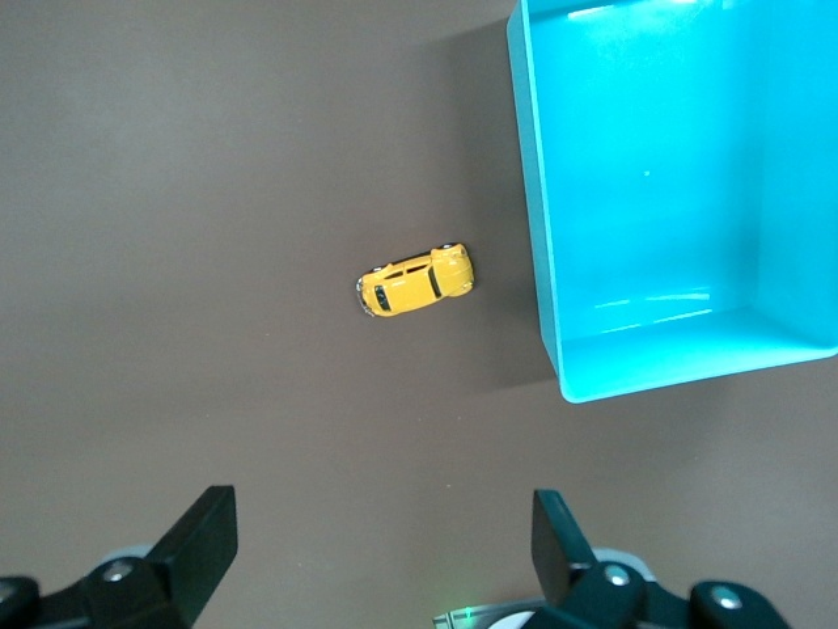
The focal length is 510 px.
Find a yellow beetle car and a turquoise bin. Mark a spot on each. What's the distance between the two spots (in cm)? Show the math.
Yellow beetle car: at (414, 282), depth ≈ 45.4 cm
Turquoise bin: at (678, 118), depth ≈ 44.5 cm
Offset across the image ≈ 27.5 cm
Depth offset = 45.4 - 44.5 = 0.9 cm
Total distance = √(offset across the image² + depth offset²) = √(27.5² + 0.9²) = 27.5 cm
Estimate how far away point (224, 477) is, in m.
0.564
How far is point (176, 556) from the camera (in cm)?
11.4
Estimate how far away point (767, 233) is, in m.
0.472
